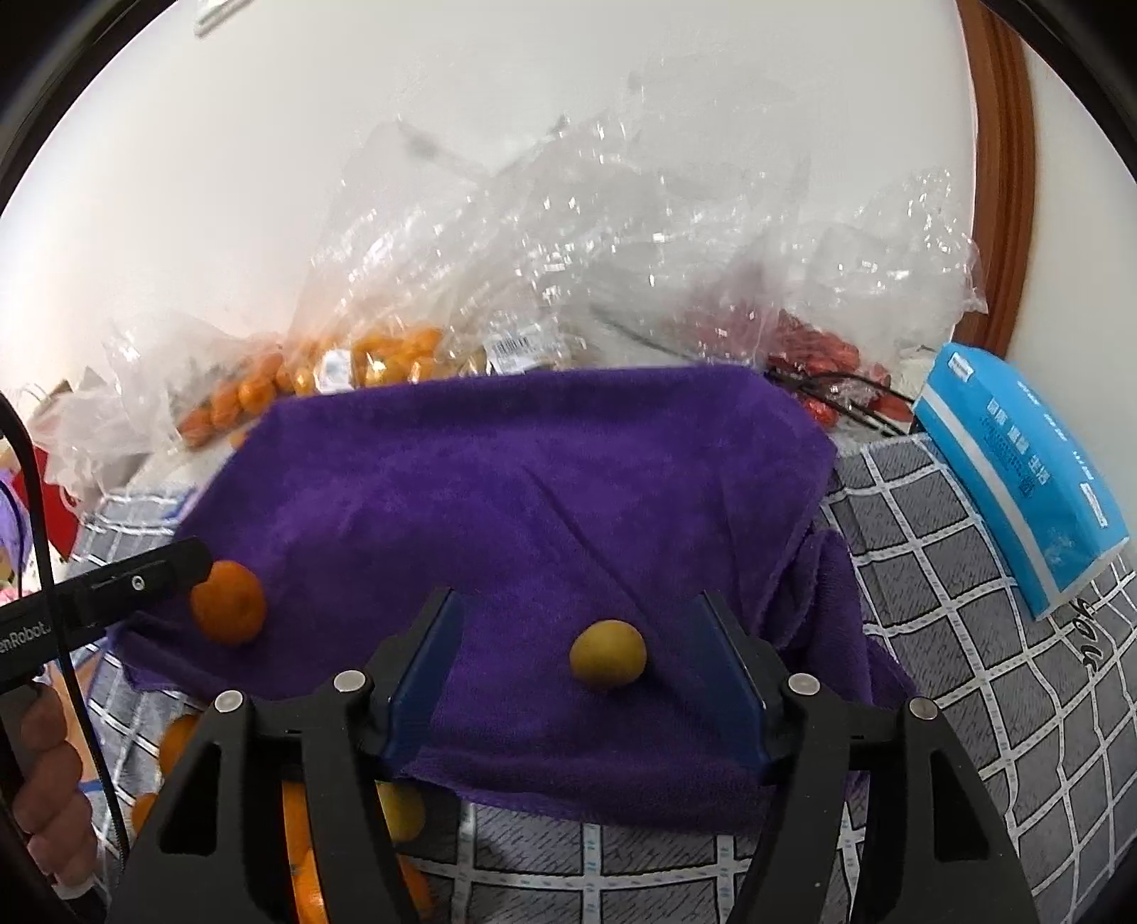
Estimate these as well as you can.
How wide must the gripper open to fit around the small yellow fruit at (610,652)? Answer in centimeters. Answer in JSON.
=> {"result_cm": 2.6}
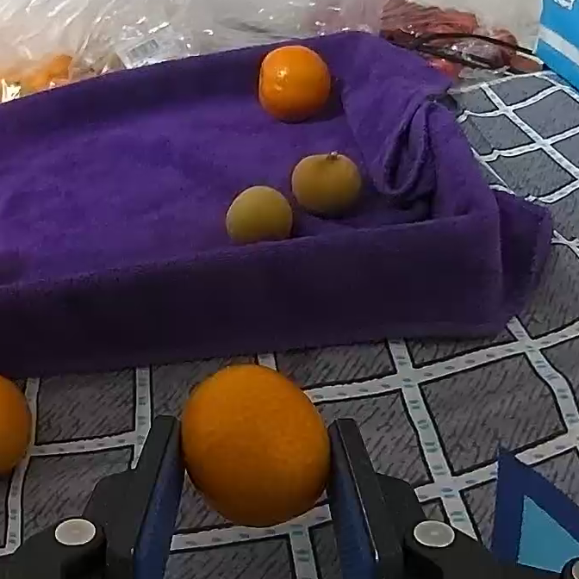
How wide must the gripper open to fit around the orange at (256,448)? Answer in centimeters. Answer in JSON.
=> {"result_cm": 2.9}
